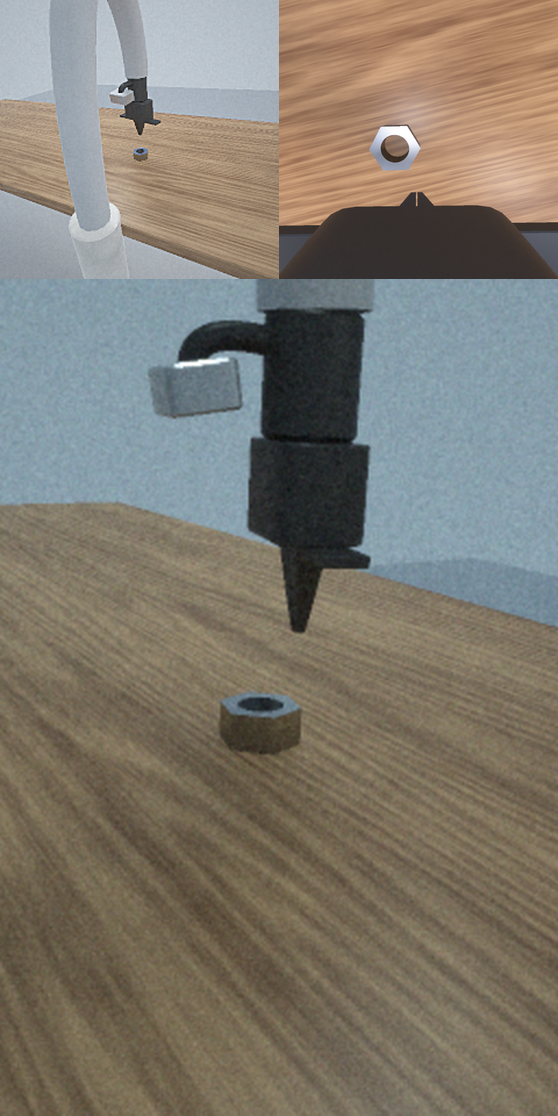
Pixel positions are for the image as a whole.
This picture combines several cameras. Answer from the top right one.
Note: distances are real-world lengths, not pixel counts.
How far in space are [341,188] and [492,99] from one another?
17.4 cm

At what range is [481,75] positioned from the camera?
0.158 metres

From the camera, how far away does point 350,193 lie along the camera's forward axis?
17.4 cm

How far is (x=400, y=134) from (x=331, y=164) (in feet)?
0.264

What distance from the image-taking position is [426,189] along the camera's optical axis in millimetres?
174

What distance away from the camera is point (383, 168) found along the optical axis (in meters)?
0.149

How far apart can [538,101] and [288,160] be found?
0.249 metres

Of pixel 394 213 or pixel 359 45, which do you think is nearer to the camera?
pixel 394 213

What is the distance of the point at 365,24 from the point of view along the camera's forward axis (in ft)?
0.489

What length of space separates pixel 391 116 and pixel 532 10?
157 millimetres

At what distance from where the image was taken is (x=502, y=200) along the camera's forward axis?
0.178 meters

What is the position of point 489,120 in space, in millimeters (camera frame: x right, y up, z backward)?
(69, 18, -164)

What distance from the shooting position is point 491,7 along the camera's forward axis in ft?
0.488

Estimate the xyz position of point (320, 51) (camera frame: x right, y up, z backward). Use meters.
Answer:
(-0.088, 0.079, -0.152)

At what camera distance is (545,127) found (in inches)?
6.56

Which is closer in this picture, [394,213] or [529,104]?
[394,213]

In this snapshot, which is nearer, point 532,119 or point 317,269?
point 317,269
